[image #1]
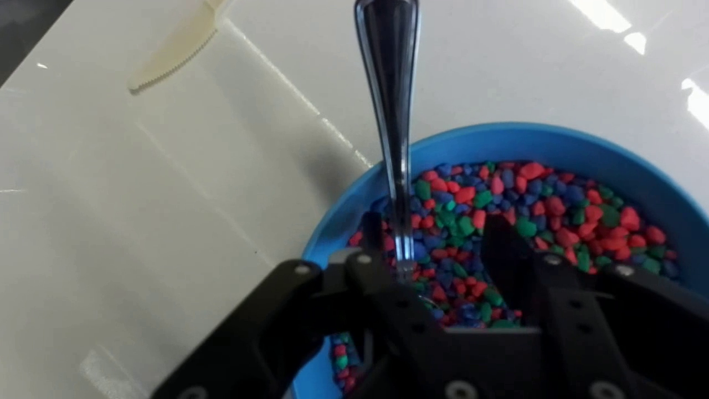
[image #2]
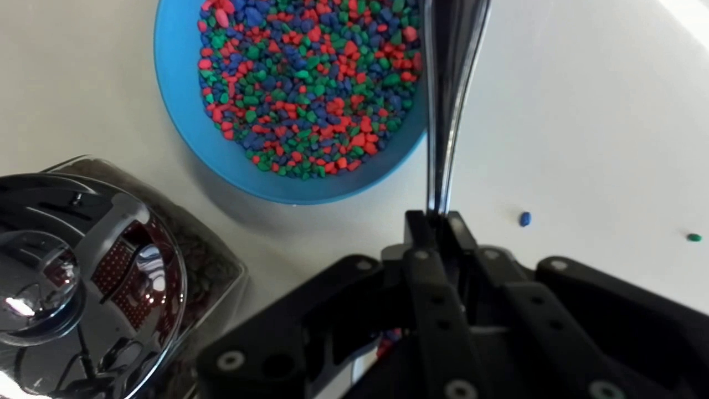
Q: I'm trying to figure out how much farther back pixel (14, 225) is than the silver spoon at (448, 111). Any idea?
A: Roughly 0.054 meters.
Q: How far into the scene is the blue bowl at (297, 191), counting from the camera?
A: About 0.265 meters.
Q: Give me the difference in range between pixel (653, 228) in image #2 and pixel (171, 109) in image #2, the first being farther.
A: 0.048 meters behind.
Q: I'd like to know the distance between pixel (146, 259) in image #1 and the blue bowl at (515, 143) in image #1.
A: That's roughly 0.214 meters.
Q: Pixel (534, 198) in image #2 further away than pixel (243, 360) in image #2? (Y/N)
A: Y
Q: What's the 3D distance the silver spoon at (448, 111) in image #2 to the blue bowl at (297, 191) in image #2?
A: ~0.149 meters
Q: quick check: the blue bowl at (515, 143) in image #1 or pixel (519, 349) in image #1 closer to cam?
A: Pixel (519, 349) in image #1, by the look of it.
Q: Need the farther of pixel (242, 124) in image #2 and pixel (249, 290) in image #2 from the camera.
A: Pixel (249, 290) in image #2.
